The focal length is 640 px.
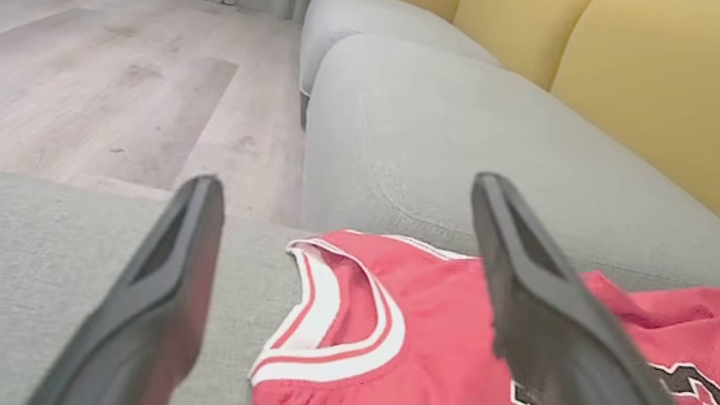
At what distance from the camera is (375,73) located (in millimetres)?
1195

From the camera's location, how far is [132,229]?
1.316 ft

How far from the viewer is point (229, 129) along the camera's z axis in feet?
5.556

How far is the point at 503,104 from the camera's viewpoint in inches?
44.53

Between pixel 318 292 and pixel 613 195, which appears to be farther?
pixel 613 195

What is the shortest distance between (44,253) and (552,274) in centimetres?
33.0

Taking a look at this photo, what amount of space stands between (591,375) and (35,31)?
2.296 meters

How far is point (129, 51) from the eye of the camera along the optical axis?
2.117 metres

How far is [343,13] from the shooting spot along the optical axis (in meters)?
1.985

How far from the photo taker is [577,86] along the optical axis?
1.575m

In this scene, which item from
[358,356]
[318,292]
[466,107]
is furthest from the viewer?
[466,107]

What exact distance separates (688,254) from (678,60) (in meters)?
0.616

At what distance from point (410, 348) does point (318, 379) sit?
0.067 m

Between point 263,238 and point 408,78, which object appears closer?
point 263,238

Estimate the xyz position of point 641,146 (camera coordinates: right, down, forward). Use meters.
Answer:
(0.547, -0.110, 1.250)

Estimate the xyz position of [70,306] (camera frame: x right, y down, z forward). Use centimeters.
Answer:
(-14.2, 5.1, 31.3)

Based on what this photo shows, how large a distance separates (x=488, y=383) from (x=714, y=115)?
93.5 centimetres

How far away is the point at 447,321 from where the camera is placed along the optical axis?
0.379 m

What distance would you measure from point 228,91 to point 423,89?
41.69 inches

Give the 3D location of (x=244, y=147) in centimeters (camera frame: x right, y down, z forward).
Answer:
(-29.4, -13.9, 160.3)

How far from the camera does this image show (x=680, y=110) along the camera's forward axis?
1.158 meters

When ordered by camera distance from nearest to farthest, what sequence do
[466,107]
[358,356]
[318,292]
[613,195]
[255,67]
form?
[358,356] → [318,292] → [613,195] → [466,107] → [255,67]

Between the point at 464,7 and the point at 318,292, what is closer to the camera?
the point at 318,292
